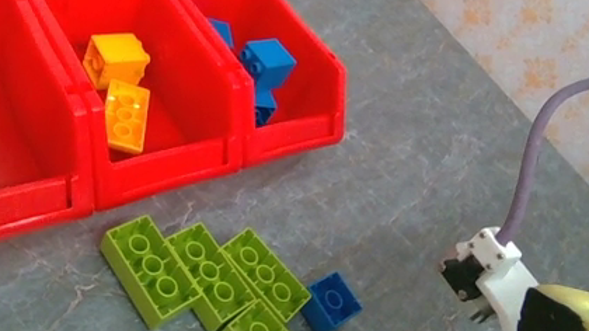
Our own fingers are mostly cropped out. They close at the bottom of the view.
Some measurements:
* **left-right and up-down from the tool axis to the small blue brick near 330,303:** Right: 2.3 inches; down: 8.5 inches
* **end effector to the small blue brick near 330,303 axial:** 8.7 inches
